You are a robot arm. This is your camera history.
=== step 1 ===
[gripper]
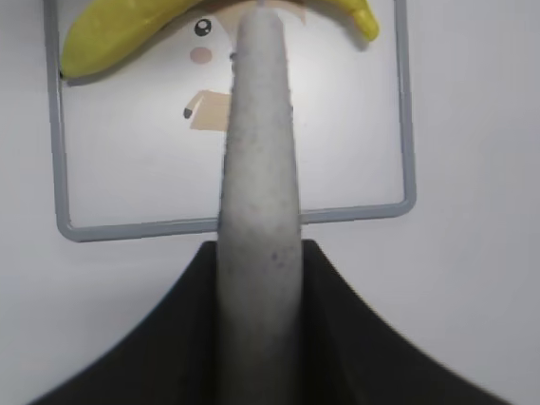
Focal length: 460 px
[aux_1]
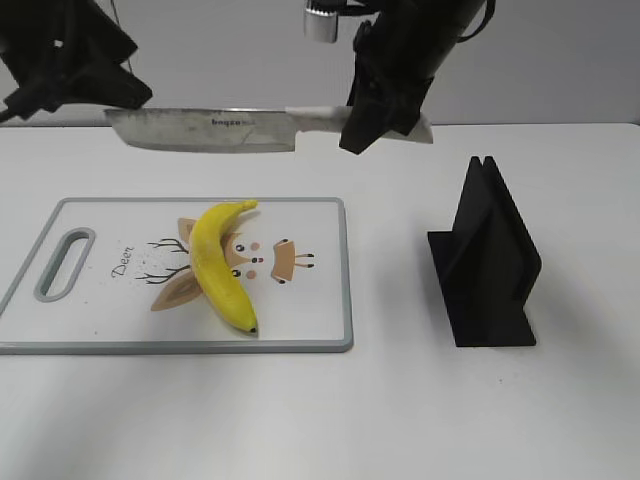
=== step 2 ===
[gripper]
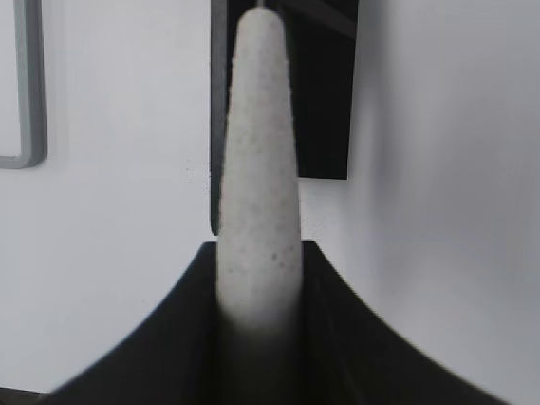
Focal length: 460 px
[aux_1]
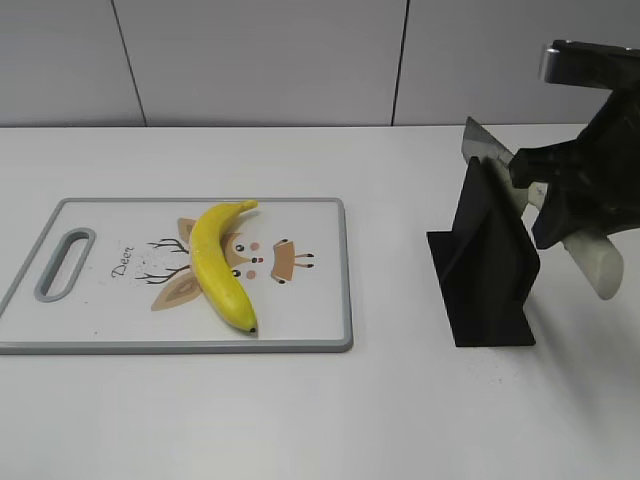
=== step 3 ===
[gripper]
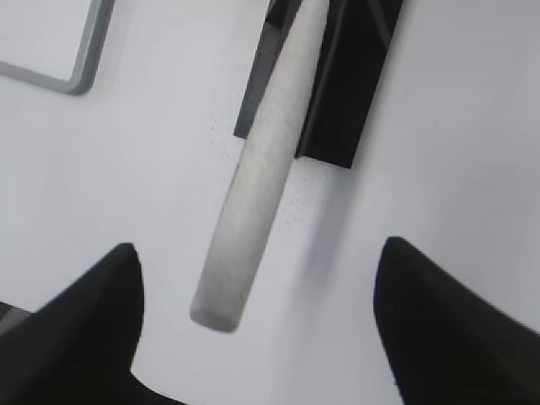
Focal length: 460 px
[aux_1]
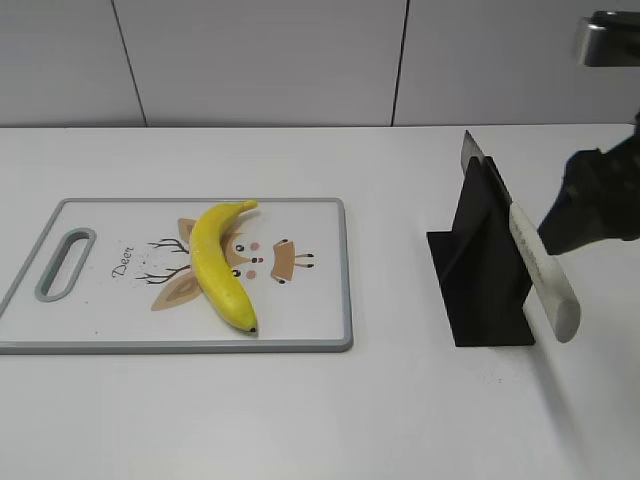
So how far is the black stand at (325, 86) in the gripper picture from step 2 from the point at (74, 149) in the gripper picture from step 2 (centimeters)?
15.4
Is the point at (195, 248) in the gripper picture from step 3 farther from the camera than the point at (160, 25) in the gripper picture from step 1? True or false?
True.
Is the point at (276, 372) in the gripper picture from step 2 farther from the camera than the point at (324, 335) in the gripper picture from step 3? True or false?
False.
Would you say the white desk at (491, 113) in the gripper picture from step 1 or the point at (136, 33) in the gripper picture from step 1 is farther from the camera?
white desk at (491, 113) in the gripper picture from step 1
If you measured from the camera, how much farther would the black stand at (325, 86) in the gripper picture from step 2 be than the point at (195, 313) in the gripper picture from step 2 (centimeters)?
16.5
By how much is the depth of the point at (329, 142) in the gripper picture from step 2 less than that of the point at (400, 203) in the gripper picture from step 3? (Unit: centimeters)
4.2
